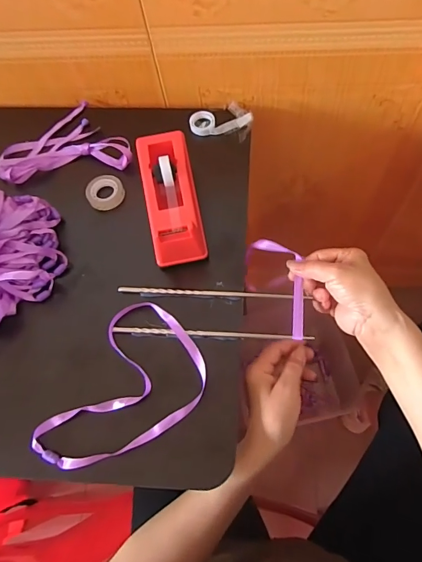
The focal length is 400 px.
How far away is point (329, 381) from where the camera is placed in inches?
46.15

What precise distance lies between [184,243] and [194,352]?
119 mm

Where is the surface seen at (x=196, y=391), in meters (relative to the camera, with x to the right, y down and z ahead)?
(-0.014, 0.116, 0.425)

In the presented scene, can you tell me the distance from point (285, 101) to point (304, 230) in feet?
1.212

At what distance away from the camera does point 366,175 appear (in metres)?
0.765

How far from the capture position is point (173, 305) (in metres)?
0.467

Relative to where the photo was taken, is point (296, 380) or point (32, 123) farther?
point (32, 123)

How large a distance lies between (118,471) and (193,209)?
12.05 inches

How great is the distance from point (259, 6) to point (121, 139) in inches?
9.60

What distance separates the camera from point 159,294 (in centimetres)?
47.6

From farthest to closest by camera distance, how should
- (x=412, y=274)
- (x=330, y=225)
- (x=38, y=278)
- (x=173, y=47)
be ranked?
(x=412, y=274), (x=330, y=225), (x=173, y=47), (x=38, y=278)

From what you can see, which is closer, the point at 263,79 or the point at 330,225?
the point at 263,79

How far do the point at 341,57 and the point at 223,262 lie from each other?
0.327m

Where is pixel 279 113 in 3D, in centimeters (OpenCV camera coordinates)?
(11.0, -26.8, 62.5)

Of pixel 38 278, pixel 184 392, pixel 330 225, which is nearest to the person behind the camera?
pixel 184 392

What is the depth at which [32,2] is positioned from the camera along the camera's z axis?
1.631ft

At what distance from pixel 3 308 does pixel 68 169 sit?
224 millimetres

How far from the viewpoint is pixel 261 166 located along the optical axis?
0.735 m

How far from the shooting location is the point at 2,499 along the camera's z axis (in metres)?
1.069

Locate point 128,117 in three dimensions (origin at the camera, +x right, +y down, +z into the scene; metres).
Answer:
(-0.125, -0.252, 0.616)

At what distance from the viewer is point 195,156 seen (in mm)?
570

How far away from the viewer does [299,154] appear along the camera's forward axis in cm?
72.1

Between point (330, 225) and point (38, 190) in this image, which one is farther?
point (330, 225)
